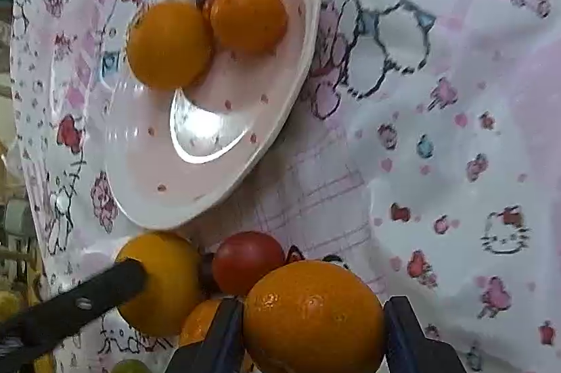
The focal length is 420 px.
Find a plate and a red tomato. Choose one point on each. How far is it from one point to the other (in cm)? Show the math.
Plate: at (178, 152), depth: about 27.1 cm
Red tomato: at (250, 255), depth: about 19.0 cm
Gap in the image plane: about 8.5 cm
Depth gap = 27.1 - 19.0 = 8.1 cm
Total distance = sqrt(gap in the image plane^2 + depth gap^2) = sqrt(8.5^2 + 8.1^2) = 11.7 cm
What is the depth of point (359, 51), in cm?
18.8
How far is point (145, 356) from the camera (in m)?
0.255
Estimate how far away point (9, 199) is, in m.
1.711
